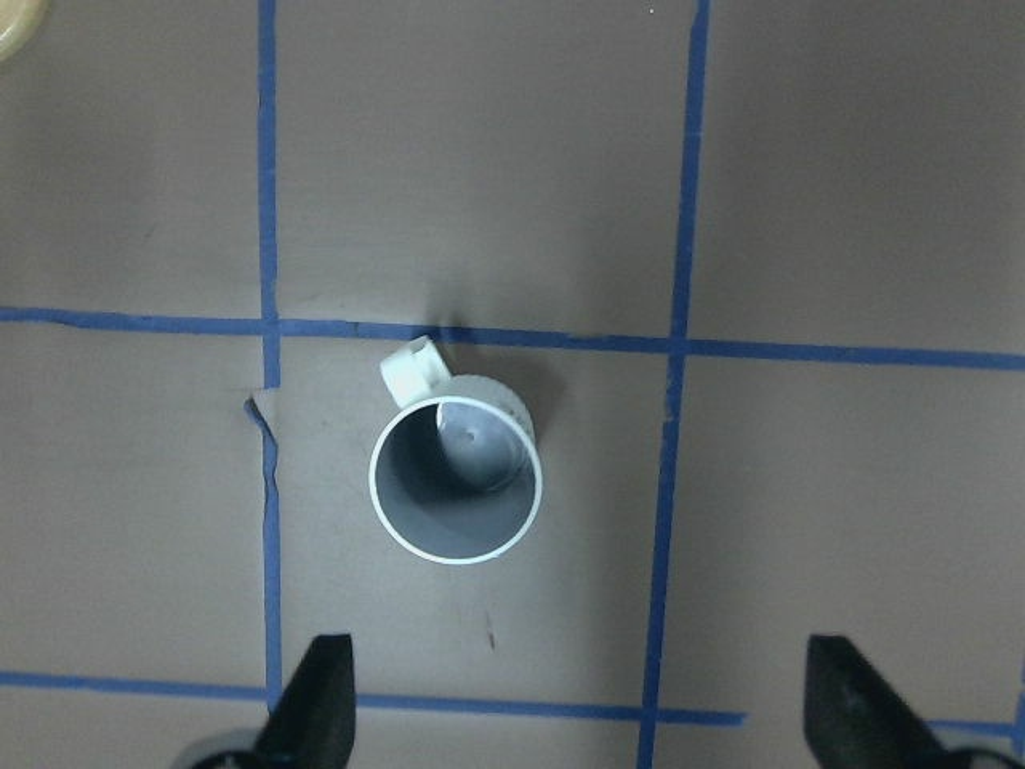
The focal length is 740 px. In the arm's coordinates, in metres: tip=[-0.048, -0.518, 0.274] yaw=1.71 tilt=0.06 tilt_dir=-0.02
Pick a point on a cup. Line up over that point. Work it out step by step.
Cup: pixel (457, 481)
Going straight down, the gripper lands at: (542, 404)
Gap right in the image ≈ -0.052 m
Gap up in the image ≈ -0.046 m
Image right, in the arm's axes = (cos(yaw), sin(yaw)) = (cos(1.71), sin(1.71)) = (-0.139, 0.990)
Image up, in the arm's axes = (-sin(yaw), cos(yaw)) = (-0.990, -0.139)
Move = gap right × image right + gap up × image up = -0.052 × (-0.139, 0.990) + (-0.046) × (-0.990, -0.139) = (0.053, -0.045) m
Goal = tip + move = (-0.048, -0.518) + (0.053, -0.045) = (0.005, -0.563) m
Length of the move = √(0.053² + (-0.045)²) = 0.070 m
Lined up already (within 0.02 m)? 0.070 ≥ 0.02, so no
